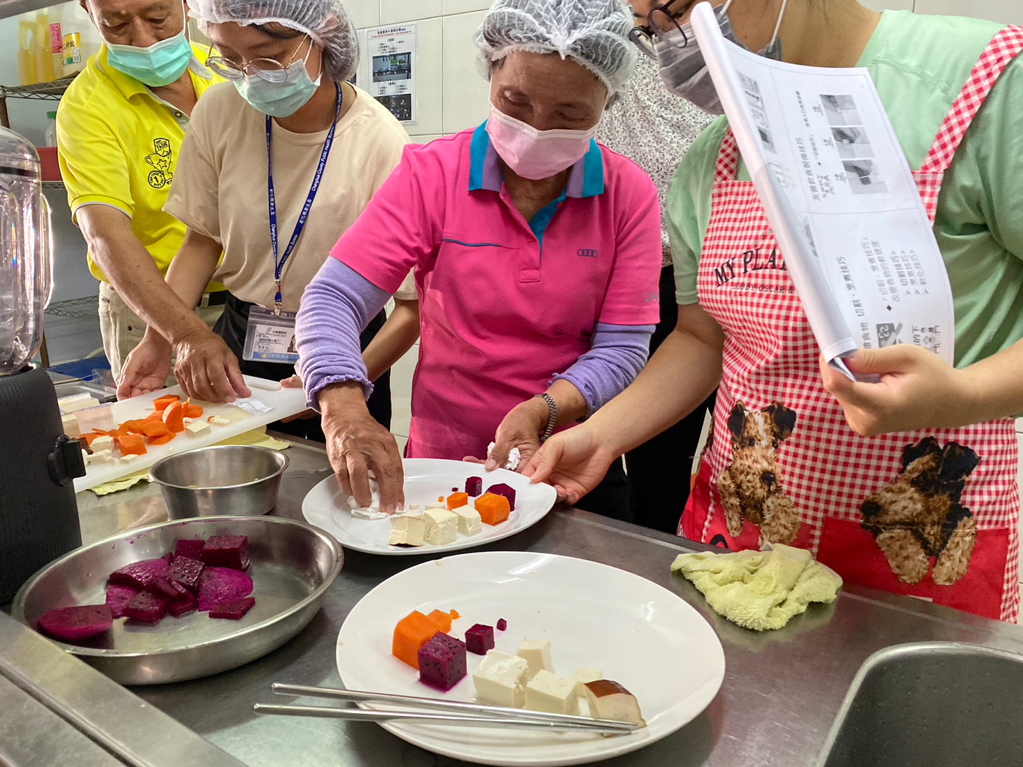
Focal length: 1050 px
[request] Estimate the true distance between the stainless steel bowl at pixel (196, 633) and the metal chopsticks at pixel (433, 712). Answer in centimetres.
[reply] 20.0 centimetres
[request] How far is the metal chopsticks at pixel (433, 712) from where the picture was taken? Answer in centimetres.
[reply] 66.8 centimetres
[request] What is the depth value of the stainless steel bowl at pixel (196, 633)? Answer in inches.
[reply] 29.8 inches
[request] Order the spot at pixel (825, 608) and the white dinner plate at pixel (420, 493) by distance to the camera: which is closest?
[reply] The spot at pixel (825, 608)
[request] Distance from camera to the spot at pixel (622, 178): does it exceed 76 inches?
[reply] No
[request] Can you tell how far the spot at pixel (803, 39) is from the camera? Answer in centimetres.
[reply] 87.8 centimetres
